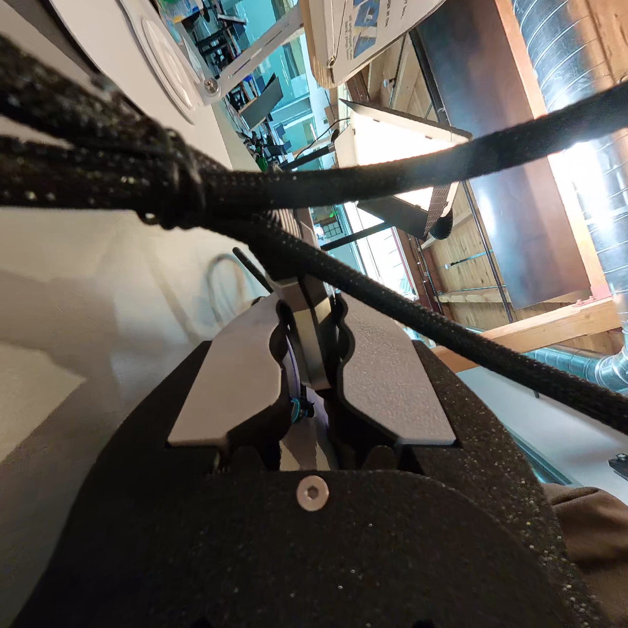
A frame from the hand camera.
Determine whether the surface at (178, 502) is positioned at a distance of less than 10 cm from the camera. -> Yes.
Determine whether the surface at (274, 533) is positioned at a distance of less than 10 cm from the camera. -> Yes.
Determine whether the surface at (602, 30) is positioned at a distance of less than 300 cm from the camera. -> Yes.
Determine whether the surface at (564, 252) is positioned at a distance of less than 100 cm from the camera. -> No.
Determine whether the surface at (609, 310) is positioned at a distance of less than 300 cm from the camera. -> Yes.
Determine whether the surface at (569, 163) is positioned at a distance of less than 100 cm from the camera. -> No.
